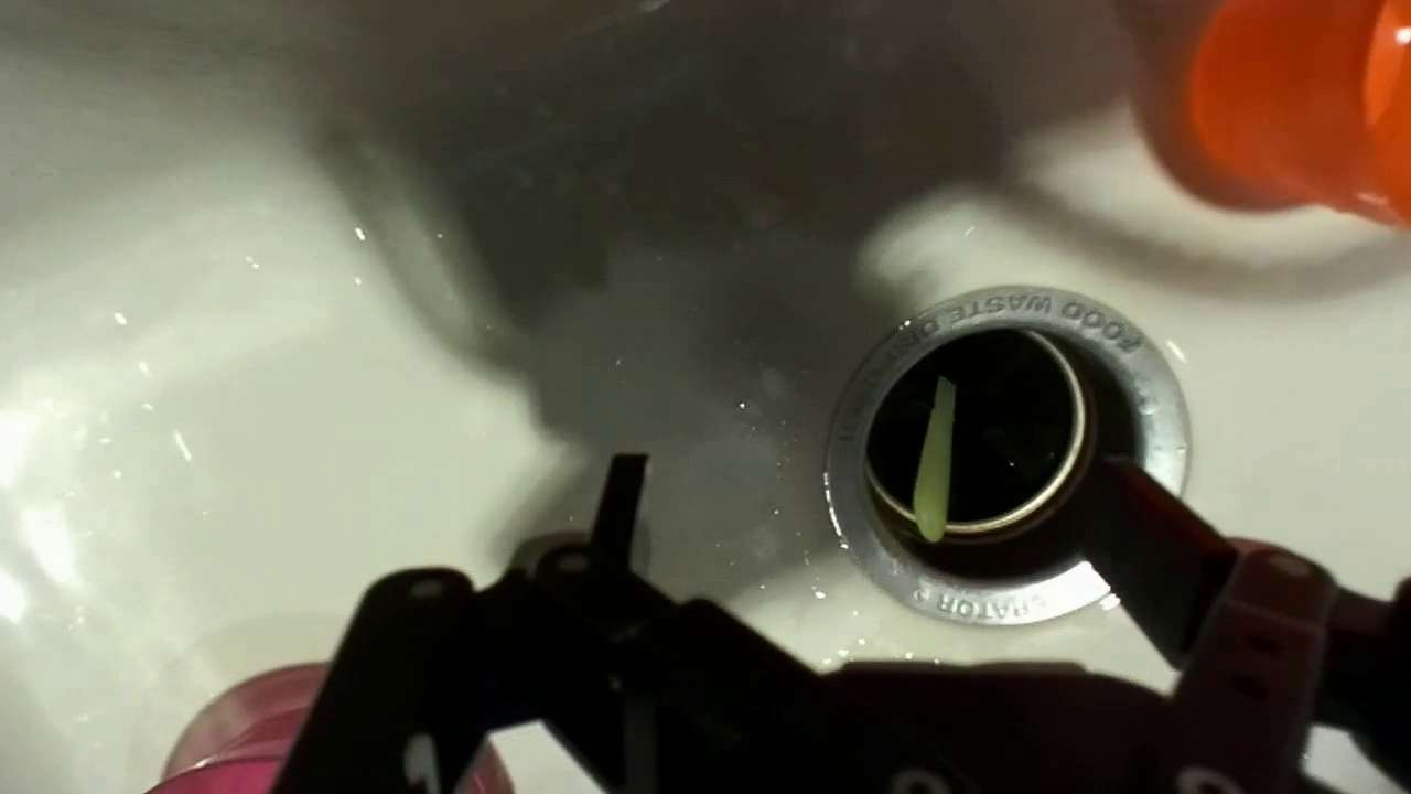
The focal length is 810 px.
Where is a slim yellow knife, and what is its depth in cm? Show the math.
Location: (934, 475)
Opposite edges: (928, 541), (940, 376)
Span in pixels = sqrt((940 - 928)^2 + (541 - 376)^2) = 165 px
Real span ≈ 5.6 cm
Distance from the camera = focal length * real span / span in pixels = 810 * 5.6 / 165 = 27.5 cm
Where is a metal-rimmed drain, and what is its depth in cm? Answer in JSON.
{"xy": [1013, 309], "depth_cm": 24.4}
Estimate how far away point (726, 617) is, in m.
0.096
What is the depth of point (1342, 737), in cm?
26.8
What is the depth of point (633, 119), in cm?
22.8
